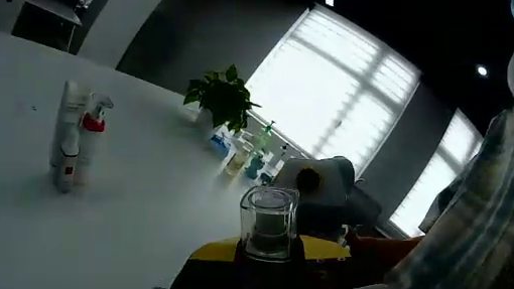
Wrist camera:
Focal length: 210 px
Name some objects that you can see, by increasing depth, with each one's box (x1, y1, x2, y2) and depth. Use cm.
- white bottle: [75, 94, 113, 185], 25.2 cm
- clear plastic bottle: [225, 142, 253, 176], 84.8 cm
- green potted plant: [184, 64, 260, 133], 103.9 cm

